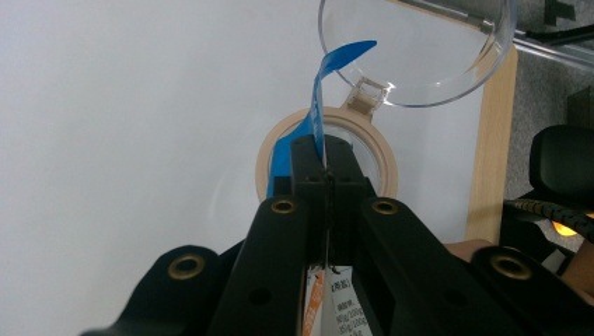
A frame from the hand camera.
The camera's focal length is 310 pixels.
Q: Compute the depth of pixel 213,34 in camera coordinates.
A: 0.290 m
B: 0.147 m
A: A
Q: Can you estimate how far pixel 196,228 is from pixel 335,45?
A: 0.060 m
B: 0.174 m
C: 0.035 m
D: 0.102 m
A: B
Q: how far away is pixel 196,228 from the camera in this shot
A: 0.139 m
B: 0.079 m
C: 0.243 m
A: C
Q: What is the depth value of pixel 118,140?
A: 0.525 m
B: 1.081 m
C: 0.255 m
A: C
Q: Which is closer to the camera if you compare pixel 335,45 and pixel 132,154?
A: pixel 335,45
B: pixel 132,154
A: A
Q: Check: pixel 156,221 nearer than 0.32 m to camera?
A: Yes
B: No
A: A
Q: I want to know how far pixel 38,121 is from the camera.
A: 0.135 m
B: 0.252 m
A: B
